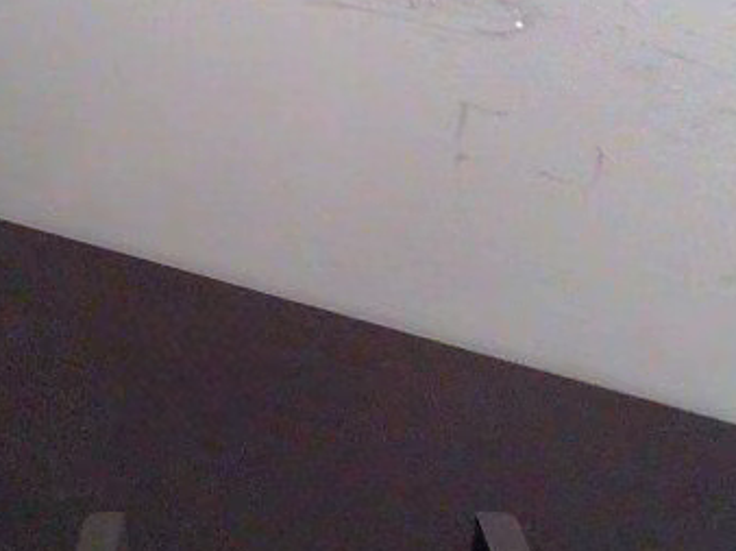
Ranking the spot at pixel [90, 497] and the spot at pixel [419, 238] by depth, the farther comes out as the spot at pixel [419, 238].
The camera depth at the spot at pixel [717, 360] is 428 mm.
In camera coordinates, the spot at pixel [628, 144] has a depth of 379 mm.
The estimated depth of the spot at pixel [312, 227] from the camera is 404 mm.
The camera is separated from the spot at pixel [286, 395] by 351 mm.
From where the picture was taken, the spot at pixel [138, 157] is about 391 mm away.
